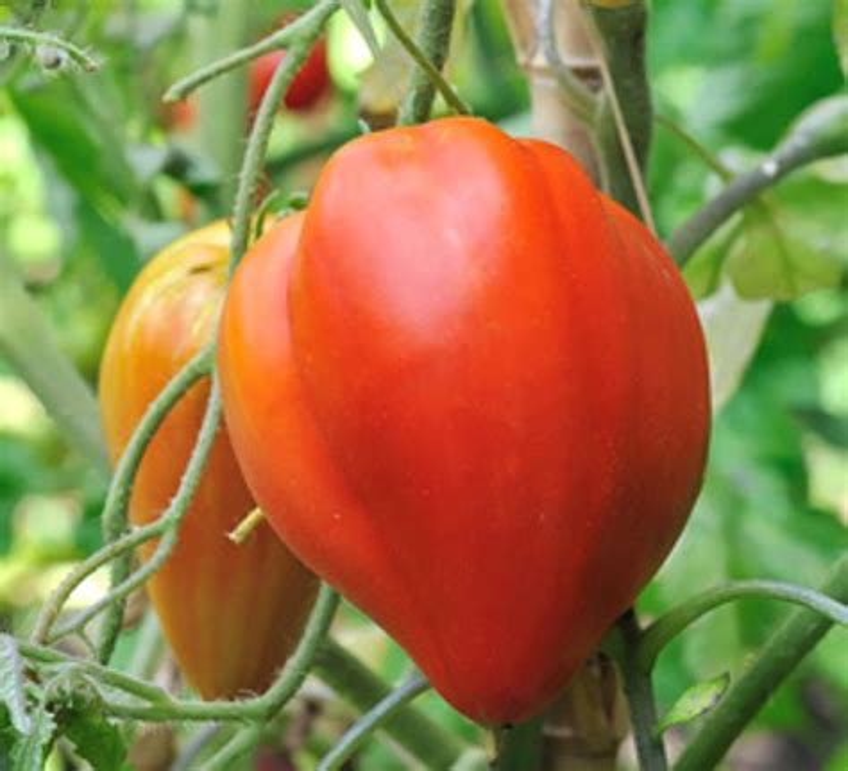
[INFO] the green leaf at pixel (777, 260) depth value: 677 millimeters
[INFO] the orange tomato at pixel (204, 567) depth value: 612 millimeters
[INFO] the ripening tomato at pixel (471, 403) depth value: 502 millimeters
